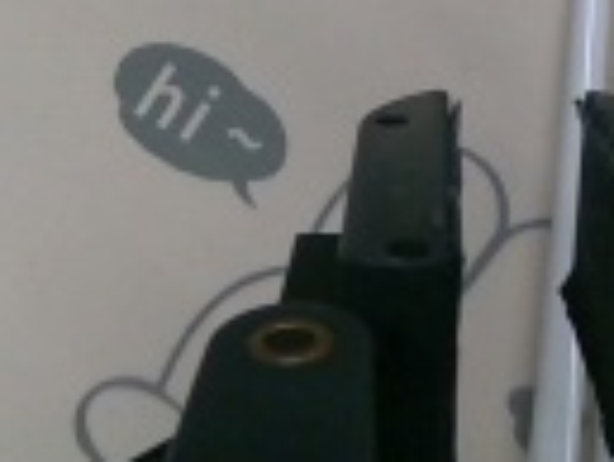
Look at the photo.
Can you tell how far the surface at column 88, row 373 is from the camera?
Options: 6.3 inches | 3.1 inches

6.3 inches

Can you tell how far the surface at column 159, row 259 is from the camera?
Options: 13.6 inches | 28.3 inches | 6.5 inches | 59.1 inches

6.5 inches

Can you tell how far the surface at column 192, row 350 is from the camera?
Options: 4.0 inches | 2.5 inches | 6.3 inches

6.3 inches

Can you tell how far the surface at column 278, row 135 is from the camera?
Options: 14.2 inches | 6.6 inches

6.6 inches

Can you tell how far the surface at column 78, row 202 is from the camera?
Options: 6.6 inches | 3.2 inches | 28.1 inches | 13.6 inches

6.6 inches

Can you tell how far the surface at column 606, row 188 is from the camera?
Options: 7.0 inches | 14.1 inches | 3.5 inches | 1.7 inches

3.5 inches

